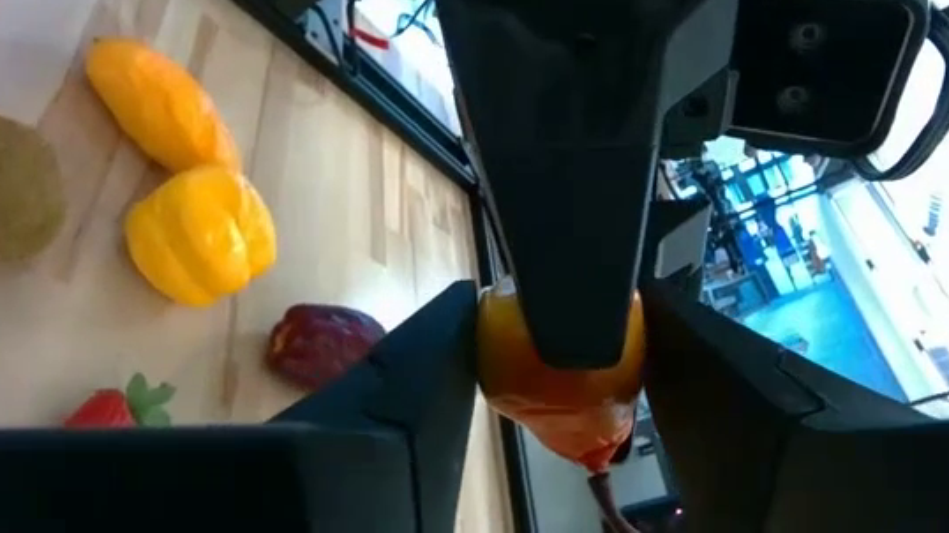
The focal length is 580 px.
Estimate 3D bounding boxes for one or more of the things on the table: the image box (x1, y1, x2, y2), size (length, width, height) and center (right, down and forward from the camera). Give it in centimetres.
yellow bell pepper: [125, 166, 277, 307]; [7.4, 5.2, 6.5]; [-17.3, -1.4, 36.4] cm

